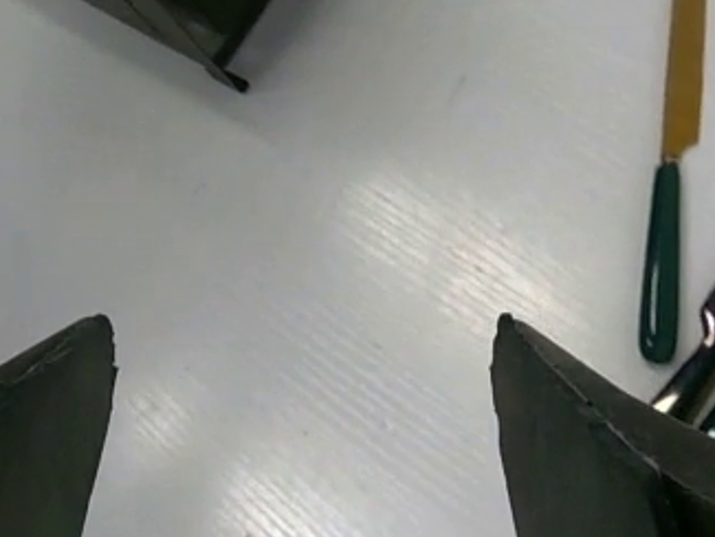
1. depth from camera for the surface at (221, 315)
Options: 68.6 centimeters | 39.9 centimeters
39.9 centimeters
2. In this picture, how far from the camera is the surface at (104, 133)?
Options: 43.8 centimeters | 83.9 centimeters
43.8 centimeters
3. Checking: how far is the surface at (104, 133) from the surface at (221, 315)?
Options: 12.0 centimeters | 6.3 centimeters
12.0 centimeters
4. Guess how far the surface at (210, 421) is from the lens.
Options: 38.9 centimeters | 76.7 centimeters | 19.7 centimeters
38.9 centimeters
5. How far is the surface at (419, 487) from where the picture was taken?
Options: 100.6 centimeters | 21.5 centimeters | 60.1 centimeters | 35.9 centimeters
35.9 centimeters
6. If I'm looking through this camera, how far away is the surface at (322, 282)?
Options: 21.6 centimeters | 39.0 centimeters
39.0 centimeters
